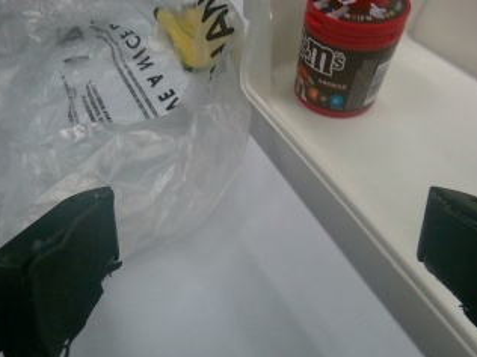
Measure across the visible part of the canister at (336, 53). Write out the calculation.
True size ≈ 5.9 cm
Edges: (301, 48), (390, 61)
Apparent size = √((390 - 301)² + (61 - 48)²) = 90 px
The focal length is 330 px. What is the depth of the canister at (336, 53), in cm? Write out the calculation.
Depth = focal length × true size / apparent size = 330 × 5.9 / 90 = 21.6 cm
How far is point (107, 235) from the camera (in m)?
0.08
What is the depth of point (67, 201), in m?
0.08
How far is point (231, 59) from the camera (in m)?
0.22
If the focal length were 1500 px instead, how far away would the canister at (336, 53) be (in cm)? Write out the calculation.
Depth = focal length × true size / apparent size = 1500 × 5.9 / 90 = 98.3 cm
